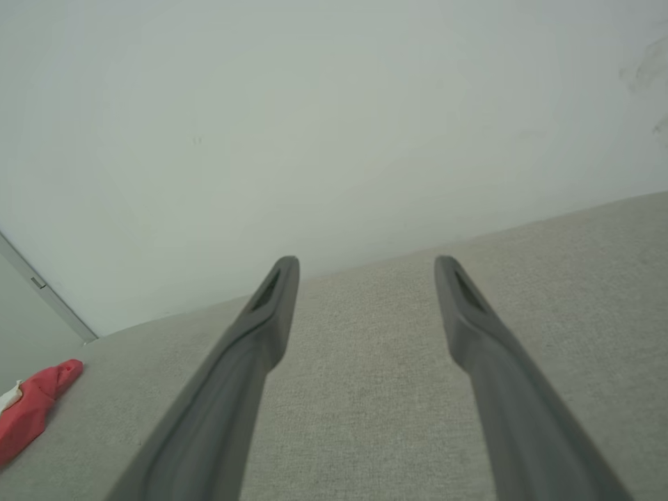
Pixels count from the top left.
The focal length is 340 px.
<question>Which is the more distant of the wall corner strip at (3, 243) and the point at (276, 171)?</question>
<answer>The wall corner strip at (3, 243).</answer>
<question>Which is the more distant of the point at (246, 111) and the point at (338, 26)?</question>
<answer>The point at (246, 111).</answer>
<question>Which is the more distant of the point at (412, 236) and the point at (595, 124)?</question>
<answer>The point at (412, 236).</answer>
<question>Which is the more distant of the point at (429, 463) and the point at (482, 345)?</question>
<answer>The point at (429, 463).</answer>
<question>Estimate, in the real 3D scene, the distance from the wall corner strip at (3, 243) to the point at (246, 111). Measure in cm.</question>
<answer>Around 78.3cm.</answer>
